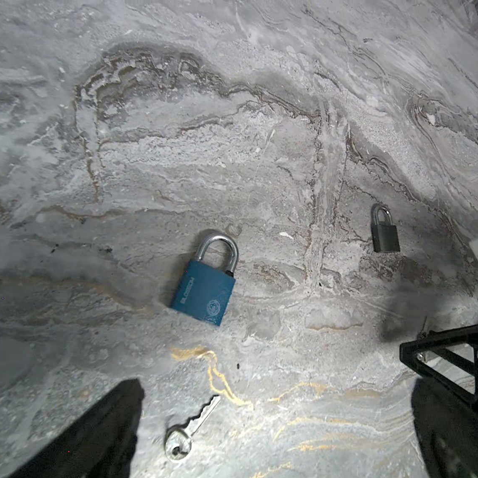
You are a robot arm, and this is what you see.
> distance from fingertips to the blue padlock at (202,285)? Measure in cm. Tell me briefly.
Roughly 12 cm.
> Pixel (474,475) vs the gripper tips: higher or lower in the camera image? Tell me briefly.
Pixel (474,475) is lower in the camera image.
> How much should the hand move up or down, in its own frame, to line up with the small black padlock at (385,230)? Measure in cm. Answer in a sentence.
For the arm to point straight at the small black padlock at (385,230), its up/down shift in the tool frame is 5 cm down.
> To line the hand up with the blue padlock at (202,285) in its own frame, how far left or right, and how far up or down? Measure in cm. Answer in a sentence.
To center the blue padlock at (202,285) on the tool axis, the gripper moves 5 cm left and 3 cm down.
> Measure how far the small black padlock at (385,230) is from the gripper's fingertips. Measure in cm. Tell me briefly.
About 25 cm from the small black padlock at (385,230).
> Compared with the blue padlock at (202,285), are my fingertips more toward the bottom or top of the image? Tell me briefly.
The fingertips are closer to the bottom edge than the blue padlock at (202,285).
